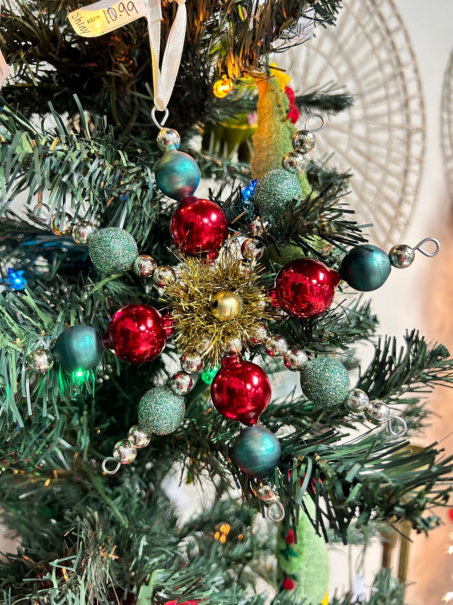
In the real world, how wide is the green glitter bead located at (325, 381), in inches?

0.6 inches

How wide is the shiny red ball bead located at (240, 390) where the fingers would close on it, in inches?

0.8 inches

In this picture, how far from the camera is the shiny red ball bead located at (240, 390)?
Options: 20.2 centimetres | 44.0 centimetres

20.2 centimetres

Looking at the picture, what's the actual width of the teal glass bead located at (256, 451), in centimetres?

1.6 centimetres

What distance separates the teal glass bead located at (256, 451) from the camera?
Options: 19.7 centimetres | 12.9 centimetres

19.7 centimetres

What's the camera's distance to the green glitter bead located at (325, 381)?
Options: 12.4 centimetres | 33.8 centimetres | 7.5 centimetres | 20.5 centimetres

20.5 centimetres

